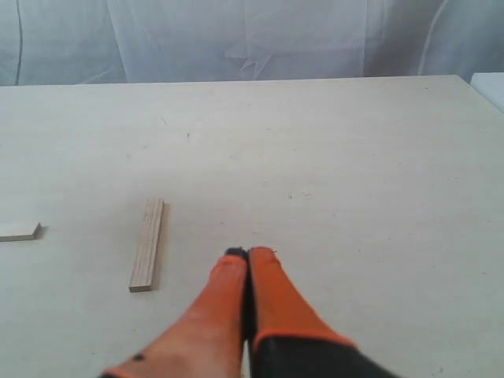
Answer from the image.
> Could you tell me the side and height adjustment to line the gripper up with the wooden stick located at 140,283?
Slide 8.8 centimetres to the left and 12.3 centimetres down.
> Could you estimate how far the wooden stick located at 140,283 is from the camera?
About 31.9 centimetres.
